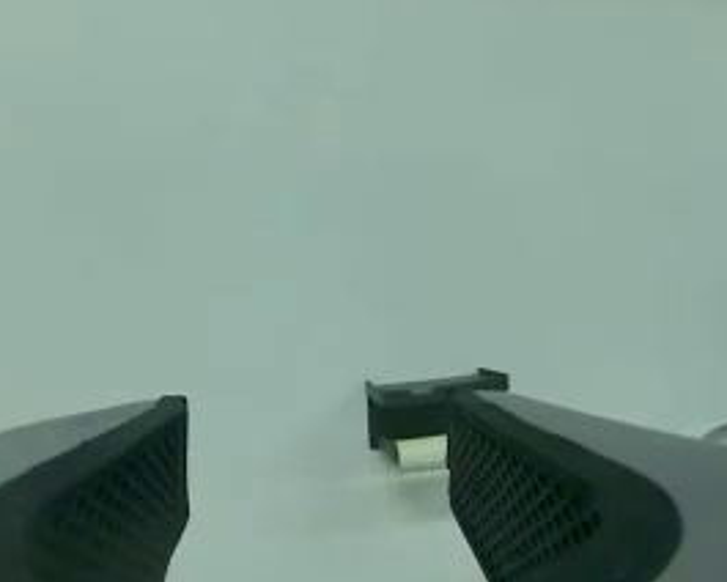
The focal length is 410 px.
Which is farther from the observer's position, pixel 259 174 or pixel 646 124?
pixel 646 124

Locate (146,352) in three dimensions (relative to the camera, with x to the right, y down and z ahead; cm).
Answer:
(-28.5, 9.3, 51.8)

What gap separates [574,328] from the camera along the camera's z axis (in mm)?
660

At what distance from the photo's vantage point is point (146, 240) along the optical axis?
0.528m

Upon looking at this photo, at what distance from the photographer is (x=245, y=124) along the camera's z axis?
56.9 cm

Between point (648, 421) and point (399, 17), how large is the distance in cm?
84.3

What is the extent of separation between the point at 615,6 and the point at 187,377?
46.34 inches

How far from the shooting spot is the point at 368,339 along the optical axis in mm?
581

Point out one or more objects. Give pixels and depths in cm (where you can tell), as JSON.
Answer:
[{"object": "old roll", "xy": [412, 451], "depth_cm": 55.5}, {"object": "holder", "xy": [429, 399]}]

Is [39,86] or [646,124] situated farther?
[646,124]

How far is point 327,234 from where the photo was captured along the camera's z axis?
578 millimetres

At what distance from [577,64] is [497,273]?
48.6 centimetres

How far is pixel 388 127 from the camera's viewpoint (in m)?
0.614

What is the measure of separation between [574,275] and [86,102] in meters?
0.846

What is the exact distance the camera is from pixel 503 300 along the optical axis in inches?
24.84

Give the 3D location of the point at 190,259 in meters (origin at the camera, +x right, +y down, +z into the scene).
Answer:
(-0.236, -0.037, 0.538)

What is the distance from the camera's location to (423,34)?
25.50 inches
